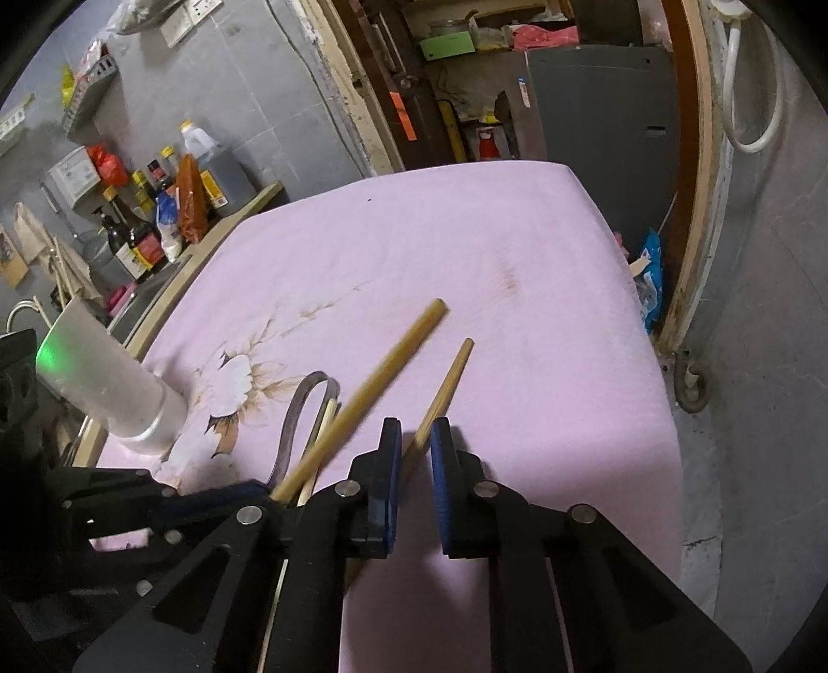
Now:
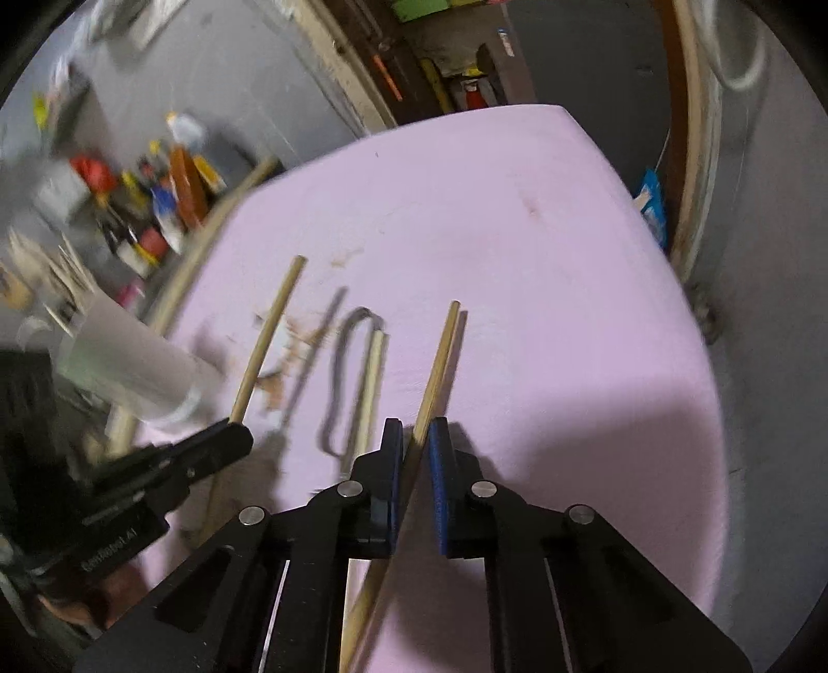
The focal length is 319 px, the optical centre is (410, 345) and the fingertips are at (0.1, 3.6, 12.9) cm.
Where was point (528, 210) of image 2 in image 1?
[506, 282]
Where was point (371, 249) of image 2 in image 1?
[343, 305]
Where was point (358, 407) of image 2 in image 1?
[302, 469]
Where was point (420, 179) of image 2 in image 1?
[406, 234]
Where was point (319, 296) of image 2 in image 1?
[284, 346]
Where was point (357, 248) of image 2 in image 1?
[329, 302]
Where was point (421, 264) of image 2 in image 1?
[386, 330]
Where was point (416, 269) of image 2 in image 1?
[380, 335]
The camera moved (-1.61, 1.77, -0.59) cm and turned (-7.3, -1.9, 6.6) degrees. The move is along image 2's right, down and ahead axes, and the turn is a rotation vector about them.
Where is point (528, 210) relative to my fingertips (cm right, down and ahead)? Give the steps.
Match in image 1: (506, 282)
Lens distortion: too large to triangulate
Depth by eye: about 16.6 cm
Right of the camera: about 6.9 cm
Down from the camera: about -7.9 cm
Offset = (right, down, depth) - fingertips = (6.9, -7.9, 16.6) - (0.1, 3.6, 12.9) = (6.8, -11.5, 3.7) cm
Is that point where the fingertips would close? no
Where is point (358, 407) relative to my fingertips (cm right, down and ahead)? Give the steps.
Match in image 1: (302, 469)
Lens distortion: too large to triangulate
Depth by eye: about 15.1 cm
Right of the camera = (x - centre x) * depth / focal length = (358 - 410) * 15.1 / 319 = -2.5 cm
Down from the camera = (y - centre y) * depth / focal length = (407 - 345) * 15.1 / 319 = 2.9 cm
Offset = (right, down, depth) - fingertips = (-2.5, 2.9, 15.1) - (0.1, 3.6, 12.9) = (-2.6, -0.7, 2.2) cm
Is that point where the fingertips would close? no
